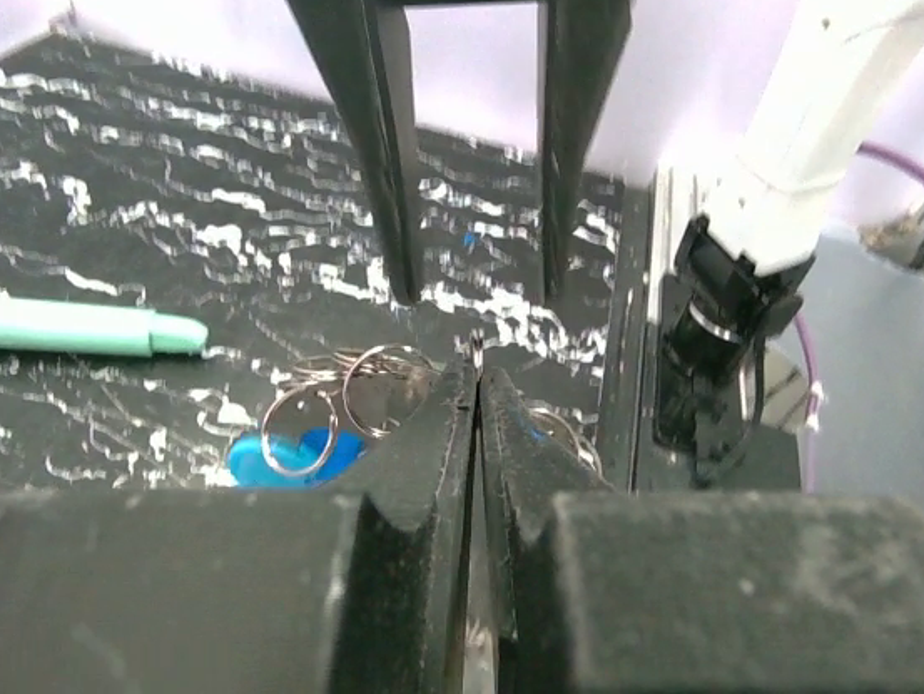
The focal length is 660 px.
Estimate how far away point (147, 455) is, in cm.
42.2
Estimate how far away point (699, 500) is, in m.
0.03
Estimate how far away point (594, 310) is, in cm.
58.9
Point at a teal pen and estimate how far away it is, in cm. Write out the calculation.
Location: (14, 325)
Edges: (83, 353), (86, 305)
Size in the image = √((86 - 83)² + (353 - 305)²) = 48 px
Physical size ≈ 3.4 cm
Depth = focal length × physical size / size in the image = 660 × 3.4 / 48 = 46.8 cm
